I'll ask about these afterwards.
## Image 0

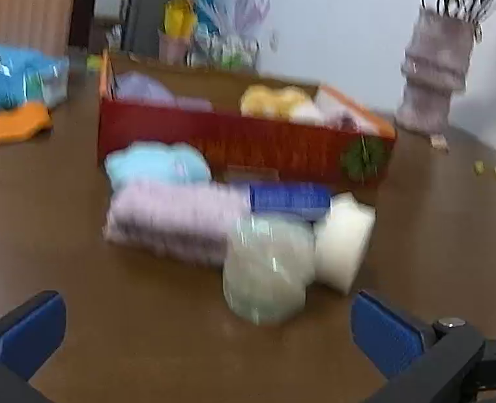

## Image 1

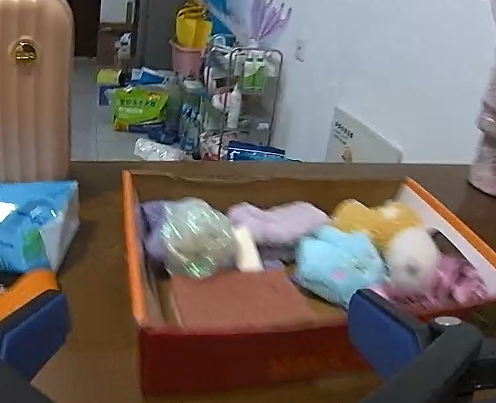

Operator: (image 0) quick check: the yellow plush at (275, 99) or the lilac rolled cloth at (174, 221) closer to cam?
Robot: Comparing the yellow plush at (275, 99) and the lilac rolled cloth at (174, 221), the smaller distance from the camera belongs to the lilac rolled cloth.
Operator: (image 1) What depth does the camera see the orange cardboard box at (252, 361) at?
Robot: The orange cardboard box at (252, 361) sits 31.1 centimetres from the camera.
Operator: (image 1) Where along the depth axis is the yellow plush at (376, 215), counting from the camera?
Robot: From where the picture was taken, the yellow plush at (376, 215) is about 49.3 centimetres away.
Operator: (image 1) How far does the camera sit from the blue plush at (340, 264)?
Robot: The z-distance from the camera to the blue plush at (340, 264) is 42.9 centimetres.
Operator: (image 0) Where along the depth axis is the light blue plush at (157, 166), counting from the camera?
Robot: The range from the camera to the light blue plush at (157, 166) is 39.4 centimetres.
